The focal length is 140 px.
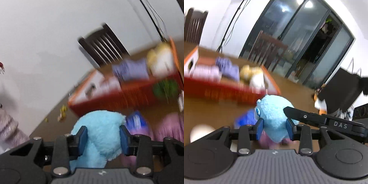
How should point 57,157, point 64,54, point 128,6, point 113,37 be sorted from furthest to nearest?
point 128,6
point 113,37
point 64,54
point 57,157

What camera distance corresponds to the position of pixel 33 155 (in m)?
0.07

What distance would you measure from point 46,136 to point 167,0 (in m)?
1.88

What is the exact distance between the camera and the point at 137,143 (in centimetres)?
9.4

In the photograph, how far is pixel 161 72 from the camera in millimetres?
310

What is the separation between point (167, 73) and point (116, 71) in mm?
226

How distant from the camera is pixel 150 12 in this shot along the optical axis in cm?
150.1

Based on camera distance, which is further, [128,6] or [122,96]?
[128,6]

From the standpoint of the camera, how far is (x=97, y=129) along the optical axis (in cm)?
13.1

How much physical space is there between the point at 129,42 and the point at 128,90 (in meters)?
1.29

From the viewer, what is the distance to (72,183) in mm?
47

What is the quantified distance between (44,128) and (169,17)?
5.998 ft

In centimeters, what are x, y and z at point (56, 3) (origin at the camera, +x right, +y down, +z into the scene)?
(-27.9, -66.4, 89.3)

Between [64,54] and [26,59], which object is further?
[64,54]

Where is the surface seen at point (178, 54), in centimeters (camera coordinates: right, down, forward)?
(28.8, -13.0, 40.0)

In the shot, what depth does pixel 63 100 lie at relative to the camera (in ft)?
2.54

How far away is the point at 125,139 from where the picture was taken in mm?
103

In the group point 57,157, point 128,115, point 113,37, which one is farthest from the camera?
point 113,37

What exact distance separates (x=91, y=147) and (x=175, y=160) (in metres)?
0.08

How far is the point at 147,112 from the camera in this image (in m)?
0.29

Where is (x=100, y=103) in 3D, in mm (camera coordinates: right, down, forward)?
(21, 28, 355)

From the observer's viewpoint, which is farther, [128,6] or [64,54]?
[128,6]

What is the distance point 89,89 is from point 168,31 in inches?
64.93
